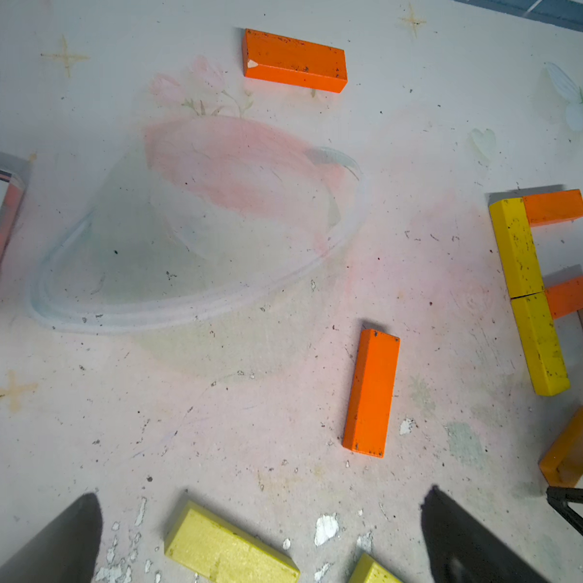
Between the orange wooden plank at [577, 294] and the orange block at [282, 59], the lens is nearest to the orange block.
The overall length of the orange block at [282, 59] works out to 8.9 cm.
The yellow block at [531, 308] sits 30.7 cm from the camera.
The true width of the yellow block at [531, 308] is 3.3 cm.
